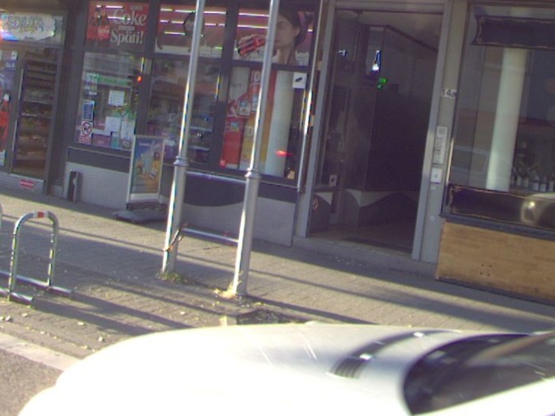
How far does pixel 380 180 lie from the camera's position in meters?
12.3

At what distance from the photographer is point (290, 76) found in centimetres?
1028

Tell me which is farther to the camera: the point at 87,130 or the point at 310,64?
the point at 87,130

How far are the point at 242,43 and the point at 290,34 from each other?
29.0 inches

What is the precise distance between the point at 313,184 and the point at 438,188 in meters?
1.67

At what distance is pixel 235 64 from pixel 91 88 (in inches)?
106

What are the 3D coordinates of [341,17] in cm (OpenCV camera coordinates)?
(93, -263, 1085)

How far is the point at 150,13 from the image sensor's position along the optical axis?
11.2 meters

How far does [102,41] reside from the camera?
11729mm

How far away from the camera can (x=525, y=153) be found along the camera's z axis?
1298 cm

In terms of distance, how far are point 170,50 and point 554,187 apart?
5.77 m

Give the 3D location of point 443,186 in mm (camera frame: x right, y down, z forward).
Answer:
(2010, -248, 9208)

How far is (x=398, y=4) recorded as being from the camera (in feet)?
30.6

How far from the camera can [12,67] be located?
42.0ft

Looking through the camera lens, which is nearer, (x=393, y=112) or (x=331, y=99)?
(x=331, y=99)

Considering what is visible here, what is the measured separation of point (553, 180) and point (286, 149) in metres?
5.12

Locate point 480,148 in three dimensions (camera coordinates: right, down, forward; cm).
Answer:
(279, -78, 1042)

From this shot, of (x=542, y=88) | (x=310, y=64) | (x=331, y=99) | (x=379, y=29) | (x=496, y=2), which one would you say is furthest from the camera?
(x=542, y=88)

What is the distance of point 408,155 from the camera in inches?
520

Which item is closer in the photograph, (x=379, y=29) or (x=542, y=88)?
(x=379, y=29)

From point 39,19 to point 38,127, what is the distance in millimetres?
2630

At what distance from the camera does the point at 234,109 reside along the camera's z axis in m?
10.7

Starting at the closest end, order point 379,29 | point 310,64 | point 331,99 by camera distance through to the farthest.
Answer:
point 310,64 → point 331,99 → point 379,29
